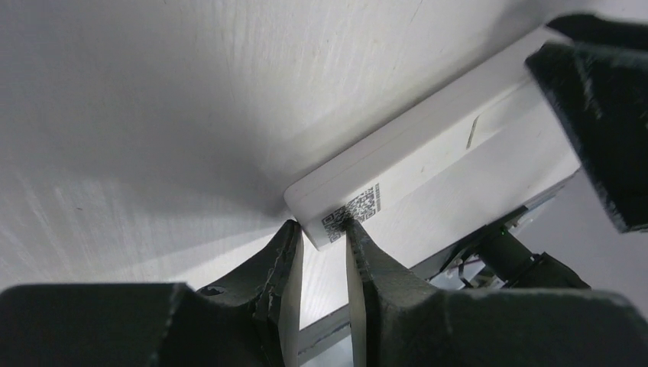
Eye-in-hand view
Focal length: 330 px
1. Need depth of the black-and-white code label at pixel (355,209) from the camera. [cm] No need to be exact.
Approximately 14 centimetres.
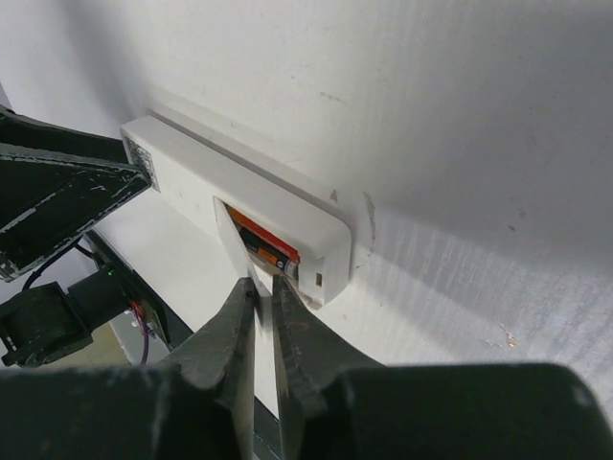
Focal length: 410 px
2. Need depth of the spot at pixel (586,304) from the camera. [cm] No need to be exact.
Approximately 11 centimetres.
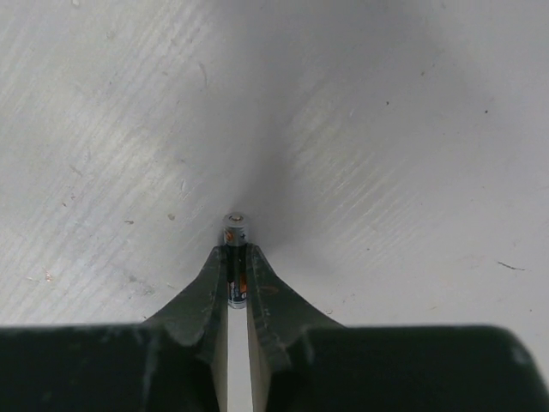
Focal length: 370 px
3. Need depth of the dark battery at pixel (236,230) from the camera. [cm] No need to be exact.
Approximately 15 centimetres.
